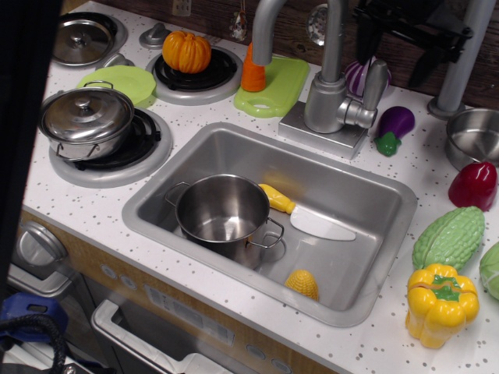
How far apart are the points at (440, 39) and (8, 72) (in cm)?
35.9
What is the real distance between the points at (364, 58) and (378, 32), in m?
0.026
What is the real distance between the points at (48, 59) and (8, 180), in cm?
4.3
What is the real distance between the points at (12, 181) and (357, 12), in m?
0.361
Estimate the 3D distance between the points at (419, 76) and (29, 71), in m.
0.364
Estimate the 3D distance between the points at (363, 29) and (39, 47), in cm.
34.5
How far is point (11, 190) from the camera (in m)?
0.162
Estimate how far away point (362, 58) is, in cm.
45.3
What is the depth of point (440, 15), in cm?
39.8
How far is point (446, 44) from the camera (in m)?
0.398
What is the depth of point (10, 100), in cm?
14.5
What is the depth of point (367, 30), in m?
0.427
